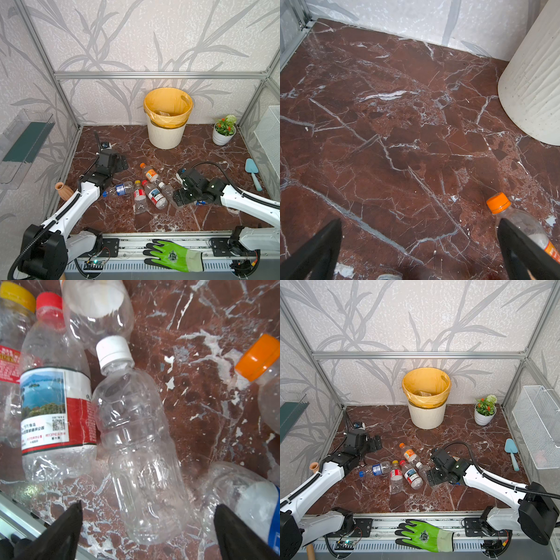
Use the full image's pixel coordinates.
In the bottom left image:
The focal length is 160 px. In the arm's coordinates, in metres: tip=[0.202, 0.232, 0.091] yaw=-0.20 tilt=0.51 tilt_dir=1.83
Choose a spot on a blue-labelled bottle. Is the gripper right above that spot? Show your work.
Blue-labelled bottle: pixel (279, 512)
Where the gripper would land: (151, 492)
Error right in the picture ~ 0.092 m
Error up in the picture ~ -0.014 m
Picture right, in the arm's axes = (cos(yaw), sin(yaw)) = (cos(-0.20), sin(-0.20)) = (0.980, -0.199)
Picture up, in the arm's axes = (-sin(yaw), cos(yaw)) = (0.199, 0.980)
Move = error right * picture right + error up * picture up = 0.092 * (0.980, -0.199) + (-0.014) * (0.199, 0.980) = (0.087, -0.032) m
Goal = tip + move = (0.202, 0.232) + (0.087, -0.032) = (0.289, 0.200) m
Distance to move = sqrt(0.087**2 + (-0.032)**2) = 0.093 m
Lined up (within 0.02 m)? 0.093 >= 0.02, so no
